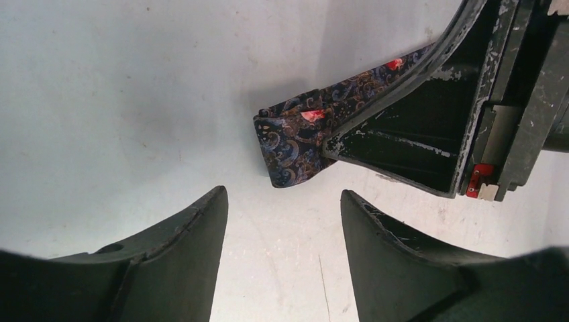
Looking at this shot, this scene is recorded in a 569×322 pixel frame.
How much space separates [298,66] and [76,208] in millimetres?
154

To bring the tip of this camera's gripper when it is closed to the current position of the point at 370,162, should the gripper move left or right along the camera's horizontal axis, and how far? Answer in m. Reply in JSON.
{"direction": "right", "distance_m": 0.053}

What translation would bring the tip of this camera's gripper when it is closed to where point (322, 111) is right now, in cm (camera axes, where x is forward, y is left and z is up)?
(3.4, -2.5, 5.0)

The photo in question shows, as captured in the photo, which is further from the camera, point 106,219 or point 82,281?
point 106,219

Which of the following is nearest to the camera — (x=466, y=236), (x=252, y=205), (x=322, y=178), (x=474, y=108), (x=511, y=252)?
(x=474, y=108)

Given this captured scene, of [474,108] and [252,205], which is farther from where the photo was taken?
[252,205]

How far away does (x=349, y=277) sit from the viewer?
0.789ft

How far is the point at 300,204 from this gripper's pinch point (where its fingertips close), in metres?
0.063

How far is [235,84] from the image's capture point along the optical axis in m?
0.177

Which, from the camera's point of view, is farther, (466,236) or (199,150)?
(466,236)

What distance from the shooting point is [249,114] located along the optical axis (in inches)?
7.24

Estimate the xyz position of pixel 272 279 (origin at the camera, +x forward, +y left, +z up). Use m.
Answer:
(0.206, 0.010, -0.084)

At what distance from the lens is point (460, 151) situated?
5.31 inches

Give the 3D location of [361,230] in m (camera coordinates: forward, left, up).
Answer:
(0.107, -0.028, -0.026)

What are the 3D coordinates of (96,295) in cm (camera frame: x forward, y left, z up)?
(5.3, 3.5, -2.5)

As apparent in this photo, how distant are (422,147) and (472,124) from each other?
0.028 metres

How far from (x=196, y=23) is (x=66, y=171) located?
0.341ft

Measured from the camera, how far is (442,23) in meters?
0.258

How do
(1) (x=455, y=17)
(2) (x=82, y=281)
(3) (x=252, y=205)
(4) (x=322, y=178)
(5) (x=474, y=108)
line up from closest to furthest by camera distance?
(2) (x=82, y=281)
(5) (x=474, y=108)
(1) (x=455, y=17)
(3) (x=252, y=205)
(4) (x=322, y=178)

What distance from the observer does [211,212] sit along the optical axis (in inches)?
4.70

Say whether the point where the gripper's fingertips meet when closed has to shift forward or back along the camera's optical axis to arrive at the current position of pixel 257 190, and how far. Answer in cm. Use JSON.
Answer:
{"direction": "forward", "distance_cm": 4.3}

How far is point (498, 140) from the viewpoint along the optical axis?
0.413 feet

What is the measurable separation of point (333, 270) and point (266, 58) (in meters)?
0.169

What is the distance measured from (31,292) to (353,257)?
0.344 ft

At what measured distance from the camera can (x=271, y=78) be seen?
0.616ft

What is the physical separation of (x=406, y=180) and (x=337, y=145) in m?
0.045

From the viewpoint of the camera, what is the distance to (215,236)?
124 mm
